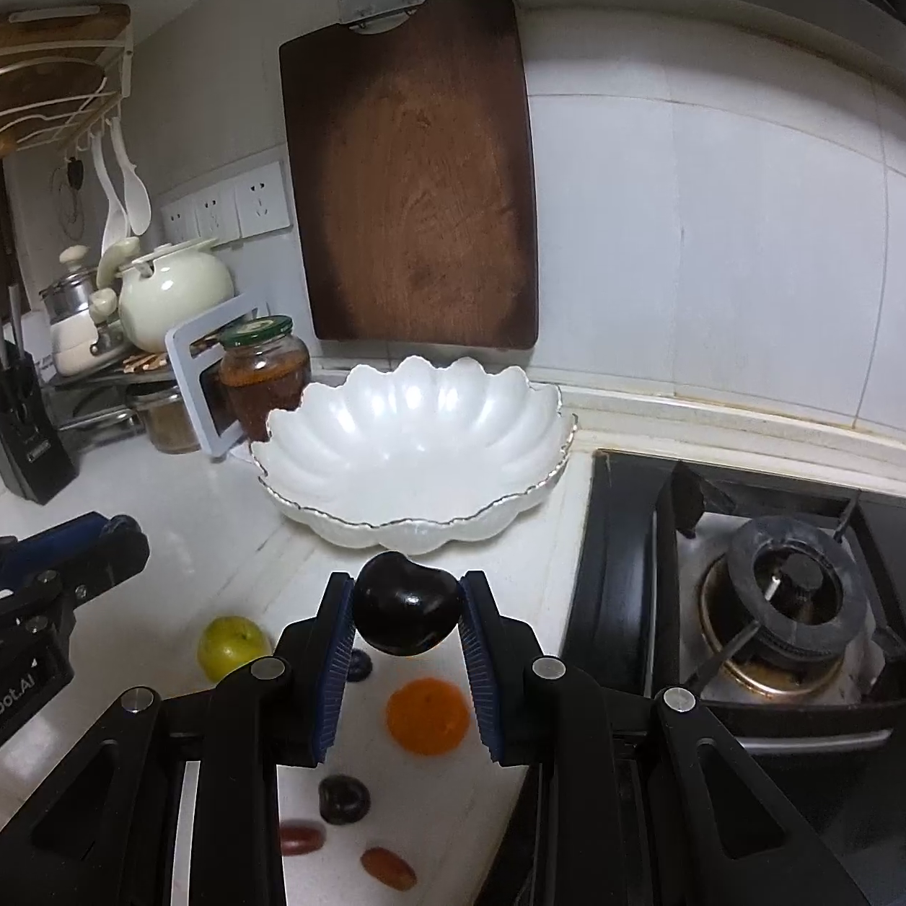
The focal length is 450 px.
How far should the jaws open to grab the glossy dark heart-shaped fruit at (406,607) in mm?
About 28 mm
Measure the knife block at (29,454) to the glossy dark heart-shaped fruit at (406,607), straight line. (in mm)
About 623 mm
Looking at this photo, is the white scalloped bowl at (414,458) or the glossy dark heart-shaped fruit at (406,607) farther from where the picture was taken?
The white scalloped bowl
Quick one: depth of the white teapot at (177,282) in mm?
About 443 mm
